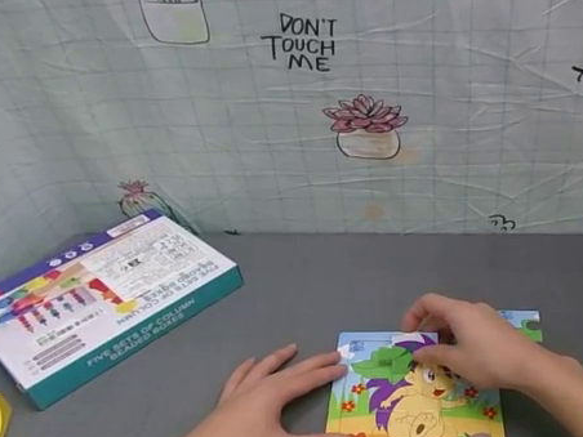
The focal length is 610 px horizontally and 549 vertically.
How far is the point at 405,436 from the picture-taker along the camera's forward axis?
1.595ft

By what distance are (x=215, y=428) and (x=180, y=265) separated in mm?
246

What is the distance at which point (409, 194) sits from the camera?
2.194ft

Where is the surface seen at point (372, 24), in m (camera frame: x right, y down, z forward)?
(0.074, -0.194, 0.548)

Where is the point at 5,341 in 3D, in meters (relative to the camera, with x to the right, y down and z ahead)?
(-0.258, 0.126, 0.612)

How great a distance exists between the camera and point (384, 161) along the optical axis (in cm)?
64.7

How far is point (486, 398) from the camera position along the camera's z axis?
502 mm

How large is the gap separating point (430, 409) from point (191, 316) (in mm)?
268

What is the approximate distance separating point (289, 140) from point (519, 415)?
37.8 centimetres

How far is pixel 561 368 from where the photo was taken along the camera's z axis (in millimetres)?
414

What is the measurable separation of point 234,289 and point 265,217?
0.114 metres

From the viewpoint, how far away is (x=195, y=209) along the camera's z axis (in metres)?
0.753

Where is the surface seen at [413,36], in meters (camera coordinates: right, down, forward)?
(0.112, -0.184, 0.548)

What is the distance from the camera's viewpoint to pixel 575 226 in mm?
661

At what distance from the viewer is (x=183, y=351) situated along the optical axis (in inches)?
24.11

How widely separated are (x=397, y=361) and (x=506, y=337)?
0.123 meters

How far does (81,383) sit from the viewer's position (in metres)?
0.589
